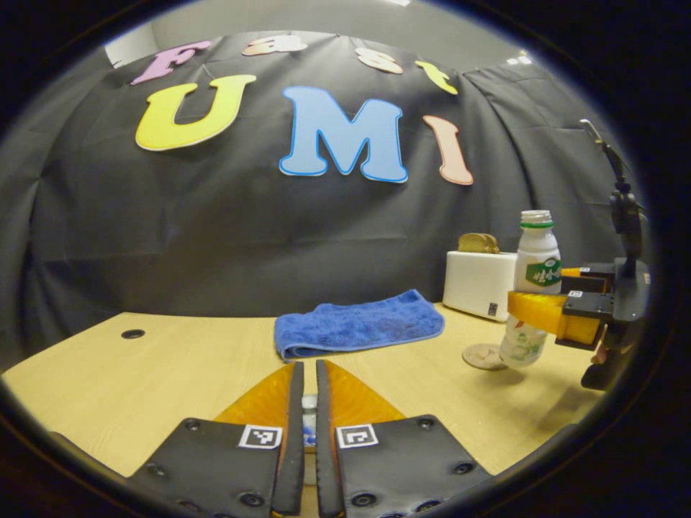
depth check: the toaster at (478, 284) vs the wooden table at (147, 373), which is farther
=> I think the toaster.
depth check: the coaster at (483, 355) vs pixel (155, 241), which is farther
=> I think pixel (155, 241).
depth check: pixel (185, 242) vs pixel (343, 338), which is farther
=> I think pixel (185, 242).
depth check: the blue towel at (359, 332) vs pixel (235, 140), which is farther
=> I think pixel (235, 140).
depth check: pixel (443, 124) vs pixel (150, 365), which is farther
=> I think pixel (443, 124).
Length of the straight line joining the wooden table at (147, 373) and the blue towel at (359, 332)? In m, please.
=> approx 0.353 metres
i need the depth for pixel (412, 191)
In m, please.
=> That's 0.595 metres.
